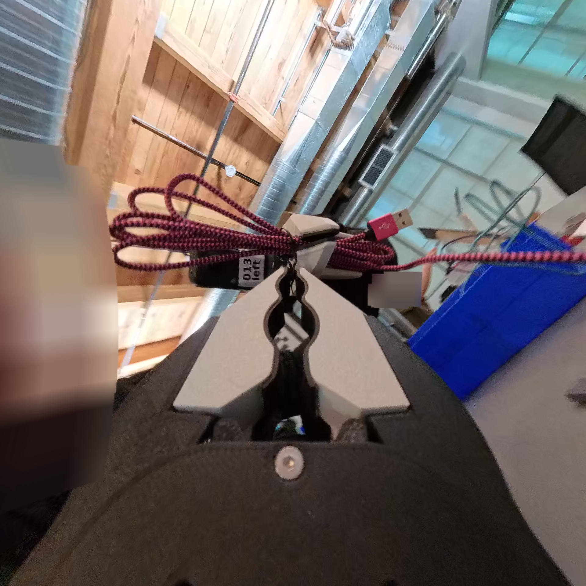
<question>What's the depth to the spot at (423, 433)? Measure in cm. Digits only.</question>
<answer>5.8</answer>
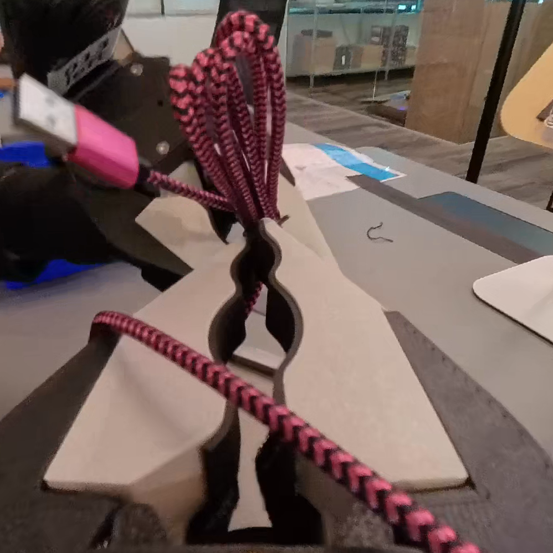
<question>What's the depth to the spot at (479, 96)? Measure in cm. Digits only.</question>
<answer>330.0</answer>
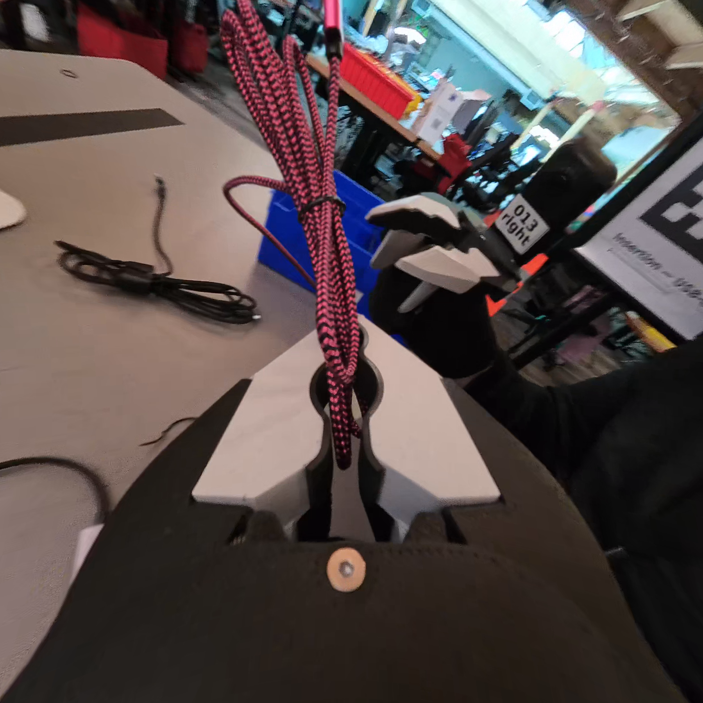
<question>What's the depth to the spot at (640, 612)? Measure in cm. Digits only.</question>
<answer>24.7</answer>
